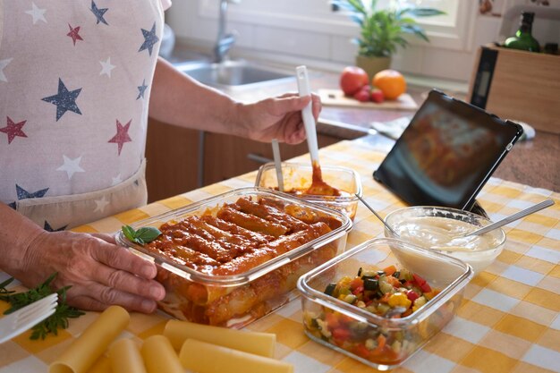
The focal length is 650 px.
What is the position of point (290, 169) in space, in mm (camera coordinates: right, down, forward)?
(21, -34, 1320)

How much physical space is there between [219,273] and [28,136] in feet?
1.63

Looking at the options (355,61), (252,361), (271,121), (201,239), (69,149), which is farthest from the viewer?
(355,61)

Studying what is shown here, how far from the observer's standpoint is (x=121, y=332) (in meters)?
0.81

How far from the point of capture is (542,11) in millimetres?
1956

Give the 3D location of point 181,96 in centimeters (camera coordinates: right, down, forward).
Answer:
(-22, -20, 147)

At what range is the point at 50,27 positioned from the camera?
1.06 meters

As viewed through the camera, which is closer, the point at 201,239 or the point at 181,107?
the point at 201,239

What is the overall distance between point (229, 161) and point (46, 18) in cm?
119

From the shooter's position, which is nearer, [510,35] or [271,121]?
[271,121]

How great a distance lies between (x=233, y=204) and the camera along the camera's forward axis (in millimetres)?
1032

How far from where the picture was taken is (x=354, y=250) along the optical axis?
93 cm

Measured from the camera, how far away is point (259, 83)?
2.53 m

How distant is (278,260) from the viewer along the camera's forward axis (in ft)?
2.75

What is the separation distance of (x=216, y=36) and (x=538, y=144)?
6.00 ft

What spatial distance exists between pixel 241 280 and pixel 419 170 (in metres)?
0.69

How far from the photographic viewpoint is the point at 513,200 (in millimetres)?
1382

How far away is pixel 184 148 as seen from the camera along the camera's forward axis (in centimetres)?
233

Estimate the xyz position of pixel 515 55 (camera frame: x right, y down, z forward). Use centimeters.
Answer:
(69, -38, 190)

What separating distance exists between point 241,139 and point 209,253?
1.32m

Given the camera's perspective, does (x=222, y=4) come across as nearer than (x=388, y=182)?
No

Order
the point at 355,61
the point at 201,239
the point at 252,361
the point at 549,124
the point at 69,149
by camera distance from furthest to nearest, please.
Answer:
the point at 355,61 → the point at 549,124 → the point at 69,149 → the point at 201,239 → the point at 252,361

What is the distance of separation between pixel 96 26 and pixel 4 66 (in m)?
0.18
